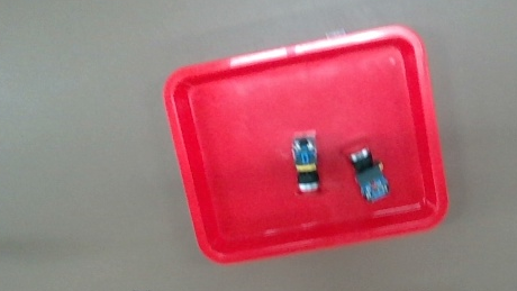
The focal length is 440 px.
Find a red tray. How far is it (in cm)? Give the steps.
Position in the image: (355, 88)
Endpoints: (181, 172), (436, 122)
Span in pixels = √((436 − 181)² + (172 − 122)²) = 260 px
Real span ≈ 33.6 cm
Depth = focal length × real span / span in pixels = 440 × 33.6 / 260 = 56.9 cm
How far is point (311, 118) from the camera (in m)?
0.583
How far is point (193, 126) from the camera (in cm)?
58.5
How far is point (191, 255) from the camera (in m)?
0.621
